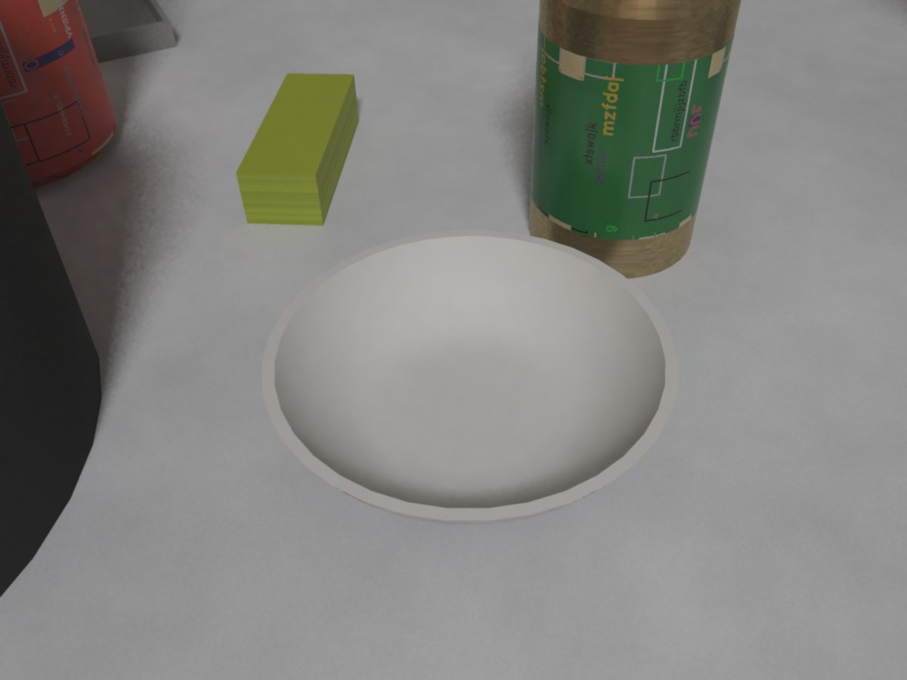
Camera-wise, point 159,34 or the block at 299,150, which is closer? The block at 299,150.
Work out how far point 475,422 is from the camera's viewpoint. 8.4 inches.
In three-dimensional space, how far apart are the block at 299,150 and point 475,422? 4.9 inches.
